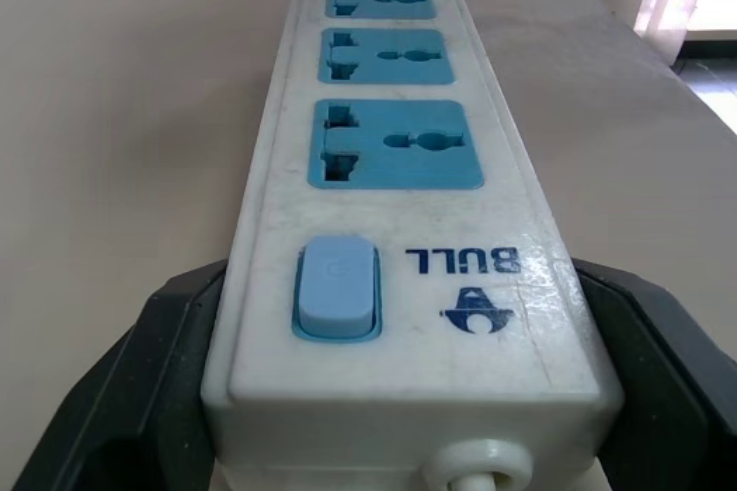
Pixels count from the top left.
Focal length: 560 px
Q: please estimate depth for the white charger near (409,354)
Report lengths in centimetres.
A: 7.5
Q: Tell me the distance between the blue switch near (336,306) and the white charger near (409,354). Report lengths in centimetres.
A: 1.2
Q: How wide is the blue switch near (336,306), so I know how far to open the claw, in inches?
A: 0.5
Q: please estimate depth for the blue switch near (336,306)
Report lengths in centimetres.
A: 7.8
